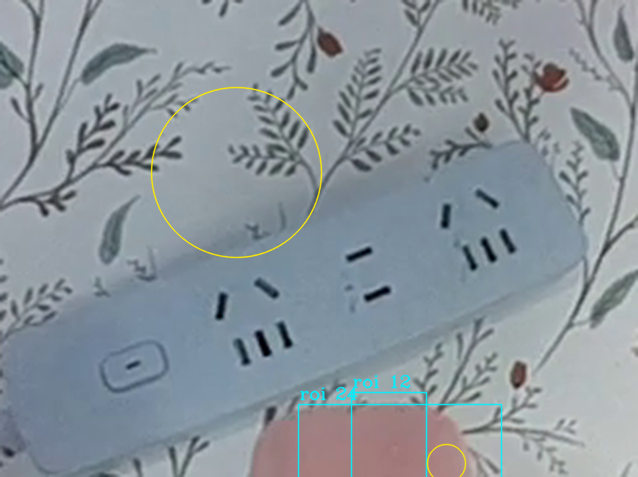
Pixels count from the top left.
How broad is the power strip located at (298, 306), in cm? approximately 4.5 cm
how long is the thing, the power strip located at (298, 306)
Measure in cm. approximately 17.3 cm
